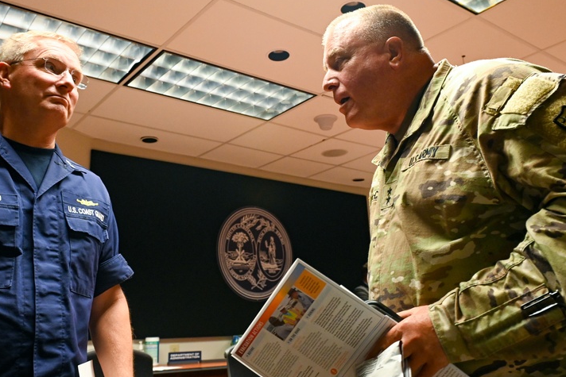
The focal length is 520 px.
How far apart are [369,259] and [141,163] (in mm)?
4400

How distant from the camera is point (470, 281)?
97 cm

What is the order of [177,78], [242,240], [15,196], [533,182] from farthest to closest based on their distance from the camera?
[242,240] > [177,78] > [15,196] > [533,182]

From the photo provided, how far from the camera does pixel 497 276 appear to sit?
0.95 meters

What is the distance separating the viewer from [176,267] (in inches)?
212

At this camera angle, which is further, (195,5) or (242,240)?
(242,240)

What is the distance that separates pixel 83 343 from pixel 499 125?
1.10 metres

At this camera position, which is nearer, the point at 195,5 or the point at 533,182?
the point at 533,182

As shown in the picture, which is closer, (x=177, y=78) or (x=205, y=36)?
(x=205, y=36)

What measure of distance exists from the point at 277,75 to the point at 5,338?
3156mm

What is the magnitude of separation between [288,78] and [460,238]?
3102mm

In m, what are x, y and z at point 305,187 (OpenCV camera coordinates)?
(0.29, -0.01, 6.86)

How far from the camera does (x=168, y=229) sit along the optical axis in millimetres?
5393

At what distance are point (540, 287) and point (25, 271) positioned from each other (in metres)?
1.08

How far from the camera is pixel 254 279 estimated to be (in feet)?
19.8

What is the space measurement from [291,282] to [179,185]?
4.81 meters

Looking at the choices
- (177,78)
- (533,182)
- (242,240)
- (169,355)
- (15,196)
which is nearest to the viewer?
(533,182)

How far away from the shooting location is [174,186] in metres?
5.56

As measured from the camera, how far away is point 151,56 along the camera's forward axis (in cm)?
357

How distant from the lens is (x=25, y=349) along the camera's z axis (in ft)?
3.67

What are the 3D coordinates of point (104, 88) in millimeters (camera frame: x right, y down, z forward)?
(-1418, -796, 3991)

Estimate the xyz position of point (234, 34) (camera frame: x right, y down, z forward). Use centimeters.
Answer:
(-32, -102, 338)

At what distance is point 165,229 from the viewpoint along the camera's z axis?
17.6 ft
